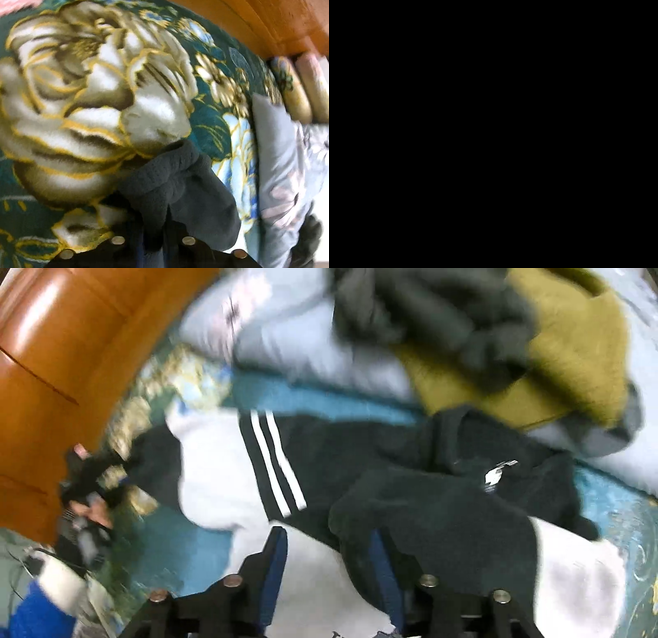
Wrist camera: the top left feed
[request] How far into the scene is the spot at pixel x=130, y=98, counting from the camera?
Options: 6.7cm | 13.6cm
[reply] 13.6cm
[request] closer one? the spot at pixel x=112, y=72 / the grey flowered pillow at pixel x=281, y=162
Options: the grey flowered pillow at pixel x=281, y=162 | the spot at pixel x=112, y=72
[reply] the spot at pixel x=112, y=72
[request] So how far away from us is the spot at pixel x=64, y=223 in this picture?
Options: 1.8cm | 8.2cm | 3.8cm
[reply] 8.2cm
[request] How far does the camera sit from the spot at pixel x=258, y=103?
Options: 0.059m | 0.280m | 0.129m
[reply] 0.280m
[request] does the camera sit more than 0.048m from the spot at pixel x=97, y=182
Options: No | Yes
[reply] Yes
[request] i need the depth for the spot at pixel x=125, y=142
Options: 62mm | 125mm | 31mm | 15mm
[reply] 125mm
